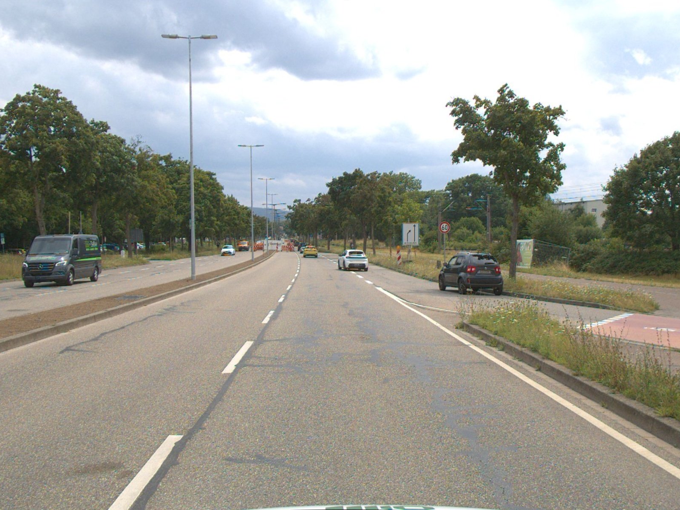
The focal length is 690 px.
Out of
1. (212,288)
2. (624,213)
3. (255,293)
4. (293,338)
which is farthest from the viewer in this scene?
(624,213)

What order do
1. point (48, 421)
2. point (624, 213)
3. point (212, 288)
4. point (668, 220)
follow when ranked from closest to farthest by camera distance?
point (48, 421) < point (212, 288) < point (668, 220) < point (624, 213)

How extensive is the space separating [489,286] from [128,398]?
21212 millimetres

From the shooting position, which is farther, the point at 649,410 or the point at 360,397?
the point at 360,397

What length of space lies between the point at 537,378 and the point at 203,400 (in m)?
4.03

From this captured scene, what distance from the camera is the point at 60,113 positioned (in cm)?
4718

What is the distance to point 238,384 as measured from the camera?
780 centimetres

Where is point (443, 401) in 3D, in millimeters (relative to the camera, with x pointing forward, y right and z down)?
(6960, 1053, 1418)

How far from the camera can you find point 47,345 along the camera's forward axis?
10.7 meters

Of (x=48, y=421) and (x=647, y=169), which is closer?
(x=48, y=421)

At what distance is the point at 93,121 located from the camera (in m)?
57.7

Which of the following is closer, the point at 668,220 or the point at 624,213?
the point at 668,220

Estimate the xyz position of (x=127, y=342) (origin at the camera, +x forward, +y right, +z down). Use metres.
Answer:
(11.25, -3.48, 1.36)

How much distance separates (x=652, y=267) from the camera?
187 feet

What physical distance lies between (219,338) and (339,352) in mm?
2707

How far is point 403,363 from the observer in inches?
370

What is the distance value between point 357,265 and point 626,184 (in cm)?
2589

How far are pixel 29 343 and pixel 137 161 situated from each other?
60248 mm

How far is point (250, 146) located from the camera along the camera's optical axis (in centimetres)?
6302

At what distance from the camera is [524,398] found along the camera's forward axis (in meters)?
7.24

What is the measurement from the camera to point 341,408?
22.1 feet

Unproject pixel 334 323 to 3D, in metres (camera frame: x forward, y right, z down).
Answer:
(14.37, -0.11, 1.37)

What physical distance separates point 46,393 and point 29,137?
42240mm
